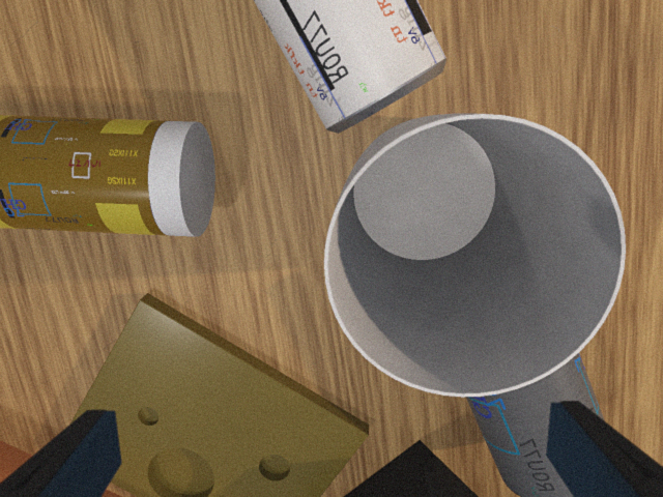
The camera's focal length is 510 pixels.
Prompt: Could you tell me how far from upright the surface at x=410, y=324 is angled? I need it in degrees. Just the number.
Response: 2

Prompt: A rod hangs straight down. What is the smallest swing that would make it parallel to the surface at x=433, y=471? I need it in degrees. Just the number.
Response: 0

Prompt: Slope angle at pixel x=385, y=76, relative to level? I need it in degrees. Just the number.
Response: 4

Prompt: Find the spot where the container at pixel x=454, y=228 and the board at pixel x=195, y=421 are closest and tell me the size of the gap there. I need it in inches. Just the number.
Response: 4.2

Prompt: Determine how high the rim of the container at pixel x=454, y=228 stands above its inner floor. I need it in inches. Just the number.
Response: 5.4

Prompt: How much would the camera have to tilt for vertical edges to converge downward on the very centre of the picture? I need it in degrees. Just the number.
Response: 16

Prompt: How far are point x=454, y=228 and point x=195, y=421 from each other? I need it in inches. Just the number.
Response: 8.2

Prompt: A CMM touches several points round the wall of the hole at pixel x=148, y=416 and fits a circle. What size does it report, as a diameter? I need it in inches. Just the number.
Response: 0.6

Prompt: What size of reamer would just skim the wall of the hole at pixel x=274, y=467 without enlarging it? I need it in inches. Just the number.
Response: 0.8

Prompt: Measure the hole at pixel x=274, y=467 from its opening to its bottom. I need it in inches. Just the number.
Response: 0.3

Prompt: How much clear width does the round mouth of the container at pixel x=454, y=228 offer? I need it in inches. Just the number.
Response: 3.6

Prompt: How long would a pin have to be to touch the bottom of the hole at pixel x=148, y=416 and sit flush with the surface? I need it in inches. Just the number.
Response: 0.2

